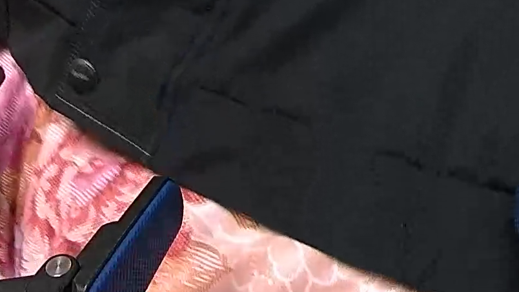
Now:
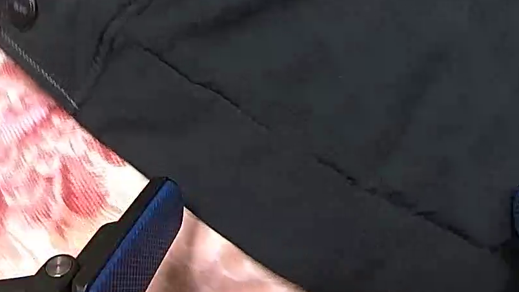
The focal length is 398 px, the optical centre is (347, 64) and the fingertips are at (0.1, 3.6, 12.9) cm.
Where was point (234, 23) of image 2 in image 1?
[283, 51]
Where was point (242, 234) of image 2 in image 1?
[323, 238]
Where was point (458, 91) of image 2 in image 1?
[492, 68]
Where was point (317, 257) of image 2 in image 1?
[398, 245]
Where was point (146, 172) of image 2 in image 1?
[226, 201]
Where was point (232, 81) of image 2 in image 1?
[292, 101]
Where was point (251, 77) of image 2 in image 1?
[308, 94]
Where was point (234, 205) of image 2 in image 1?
[313, 213]
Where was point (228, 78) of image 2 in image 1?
[288, 100]
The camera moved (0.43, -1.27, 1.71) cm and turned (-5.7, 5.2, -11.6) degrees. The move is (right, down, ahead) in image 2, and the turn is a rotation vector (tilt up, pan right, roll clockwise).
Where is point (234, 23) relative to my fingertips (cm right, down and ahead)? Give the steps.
In image 1: (283, 51)
Lens distortion: small
With the camera's turn undone = (283, 51) rotated by (5.7, -5.2, 11.6) degrees = (253, -6)
Shift in y = -6 − 23 = -29 px
Pixels from centre = -6 − 64 = -70 px
Depth = (focal length × move down − pixels from centre × move ahead) ÷ shift = (398 × (-1.27) − (-70) × 1.71) ÷ (-29) = (-505.46 − (-119.7)) ÷ (-29) = -385.76 ÷ (-29) = 13.3 cm
Right of the camera = (x − centre x) × depth ÷ focal length = (234 − 347) × 13.3 ÷ 398 = -3.8 cm
Down from the camera = (y − centre y) × depth ÷ focal length = (23 − 64) × 13.3 ÷ 398 = -1.4 cm
Offset = (right, down, depth) − fingertips = (-3.8, -1.4, 13.3) − (0.1, 3.6, 12.9) = (-3.9, -5.0, 0.4) cm
Between the fingers? no
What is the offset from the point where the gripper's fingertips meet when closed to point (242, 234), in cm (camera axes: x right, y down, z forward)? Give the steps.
In image 1: (323, 238)
Lens distortion: too large to triangulate
Estimated depth ≈ 11.8 cm
Right of the camera ≈ -3.4 cm
Down from the camera ≈ 5.5 cm
Offset = (right, down, depth) − fingertips = (-3.4, 5.5, 11.8) − (0.1, 3.6, 12.9) = (-3.5, 1.9, -1.1) cm
Between the fingers? maybe
